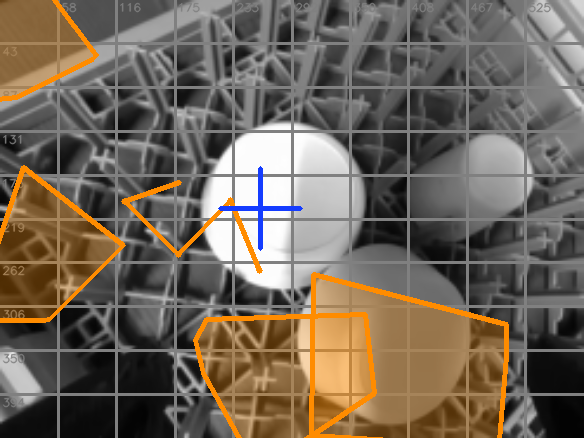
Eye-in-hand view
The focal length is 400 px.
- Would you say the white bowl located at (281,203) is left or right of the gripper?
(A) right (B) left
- B
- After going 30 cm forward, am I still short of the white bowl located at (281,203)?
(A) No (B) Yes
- A
